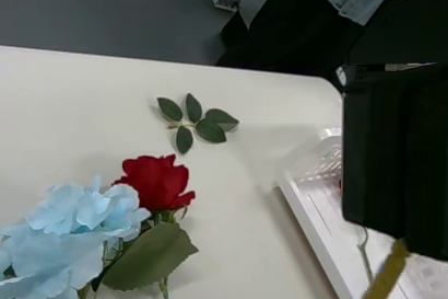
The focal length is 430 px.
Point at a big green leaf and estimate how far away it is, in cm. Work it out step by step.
Position in the image: (157, 253)
Edge pixels: (113, 288), (184, 231)
Apparent size = sqrt((184 - 113)^2 + (288 - 231)^2) = 91 px
Physical size ≈ 8.6 cm
Distance from the camera = focal length * physical size / apparent size = 430 * 8.6 / 91 = 40.6 cm
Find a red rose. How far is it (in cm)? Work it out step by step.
Position in the image: (155, 184)
Edge pixels: (151, 157), (157, 211)
Apparent size = sqrt((157 - 151)^2 + (211 - 157)^2) = 54 px
Physical size ≈ 6.2 cm
Distance from the camera = focal length * physical size / apparent size = 430 * 6.2 / 54 = 49.4 cm
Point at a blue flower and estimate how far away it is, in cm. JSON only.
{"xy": [46, 262], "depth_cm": 30.5}
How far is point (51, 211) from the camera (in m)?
0.33
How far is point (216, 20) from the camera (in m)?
2.52
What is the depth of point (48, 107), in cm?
49.8
